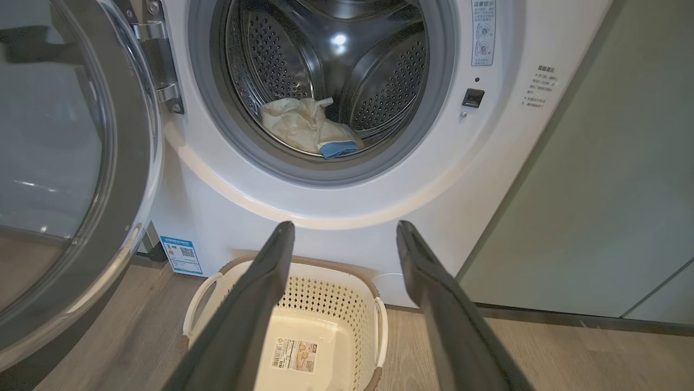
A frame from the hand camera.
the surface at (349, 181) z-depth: 0.414 m
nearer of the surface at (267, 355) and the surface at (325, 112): the surface at (267, 355)
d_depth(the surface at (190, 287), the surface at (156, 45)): 0.288 m
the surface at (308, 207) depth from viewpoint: 0.448 m
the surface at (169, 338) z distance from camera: 0.499 m
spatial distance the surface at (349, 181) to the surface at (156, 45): 0.298 m
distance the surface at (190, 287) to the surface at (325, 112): 0.492 m
